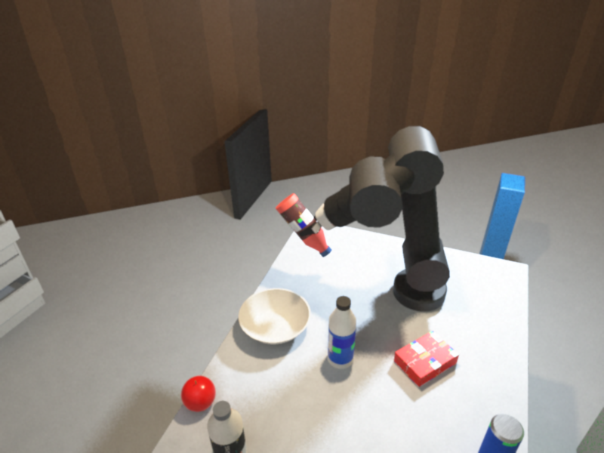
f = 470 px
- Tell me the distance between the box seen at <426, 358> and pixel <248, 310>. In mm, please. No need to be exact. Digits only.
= 422
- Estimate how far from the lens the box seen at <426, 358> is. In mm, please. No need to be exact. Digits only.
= 1013
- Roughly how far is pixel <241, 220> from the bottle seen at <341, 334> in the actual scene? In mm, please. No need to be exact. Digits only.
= 1888
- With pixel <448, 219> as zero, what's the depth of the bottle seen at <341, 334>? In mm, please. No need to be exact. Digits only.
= -1801
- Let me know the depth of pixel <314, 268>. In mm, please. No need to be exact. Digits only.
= 1297
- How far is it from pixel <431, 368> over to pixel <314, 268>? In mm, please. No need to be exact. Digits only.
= 428
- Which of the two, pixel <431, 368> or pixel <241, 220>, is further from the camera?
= pixel <241, 220>
